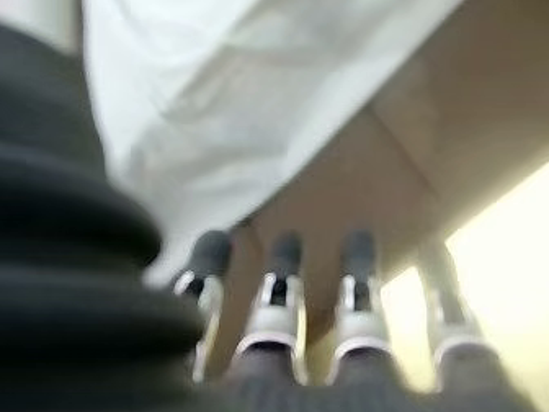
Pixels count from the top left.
> The hanging sheet @ <241, 56> to the spot at <321, 264>, how far, in cm?
22.0
> Quick one: depth of the hanging sheet @ <241, 56>, in cm?
45.5
> Compute the depth of the spot at <272, 138> in camera coordinates. (Unit: cm)
51.9
> How far off is the spot at <515, 219> from whoever took this picture, in cm?
53.0
> In this picture, how far from the camera is the spot at <196, 13>, in cm?
45.9
